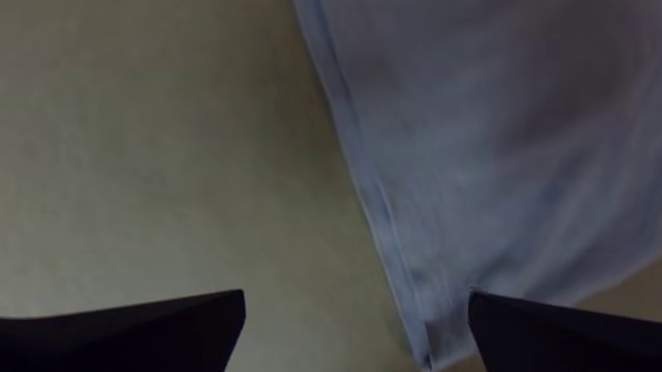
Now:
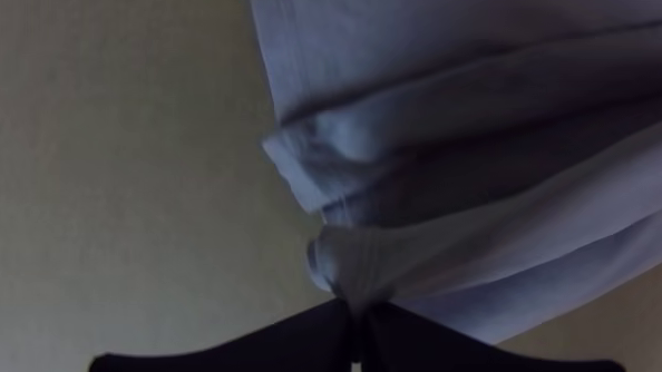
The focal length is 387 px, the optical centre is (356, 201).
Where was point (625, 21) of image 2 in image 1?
out of view
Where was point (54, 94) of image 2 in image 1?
out of view
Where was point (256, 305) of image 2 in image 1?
out of view
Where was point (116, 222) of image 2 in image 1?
out of view
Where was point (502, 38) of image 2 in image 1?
out of view
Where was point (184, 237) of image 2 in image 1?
out of view
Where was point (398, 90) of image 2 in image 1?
out of view
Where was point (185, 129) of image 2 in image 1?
out of view
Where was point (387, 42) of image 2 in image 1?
out of view
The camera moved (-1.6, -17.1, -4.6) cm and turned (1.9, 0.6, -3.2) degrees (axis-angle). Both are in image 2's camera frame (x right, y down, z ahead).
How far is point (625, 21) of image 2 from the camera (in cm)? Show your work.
In image 1: out of view, so can't triangulate
Estimated depth ~ 18.2 cm
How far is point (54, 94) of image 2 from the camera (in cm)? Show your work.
In image 1: out of view, so can't triangulate
Estimated depth ~ 17.8 cm
